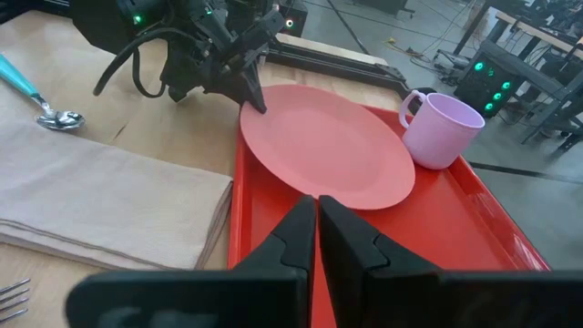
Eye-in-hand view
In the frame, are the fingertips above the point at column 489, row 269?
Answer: Yes.
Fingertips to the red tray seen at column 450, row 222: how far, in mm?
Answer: Approximately 331 mm.
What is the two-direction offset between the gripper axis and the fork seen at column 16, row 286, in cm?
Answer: Go 19.5 cm left and 9.1 cm down.
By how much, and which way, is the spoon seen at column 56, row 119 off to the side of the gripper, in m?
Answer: Estimate: 0.258 m left.
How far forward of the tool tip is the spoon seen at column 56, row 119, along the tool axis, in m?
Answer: 0.207 m more.
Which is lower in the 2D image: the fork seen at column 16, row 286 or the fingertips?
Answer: In the 2D image, the fork seen at column 16, row 286 appears lower than the fingertips.
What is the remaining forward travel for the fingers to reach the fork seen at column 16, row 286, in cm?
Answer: 5.9 cm ahead.
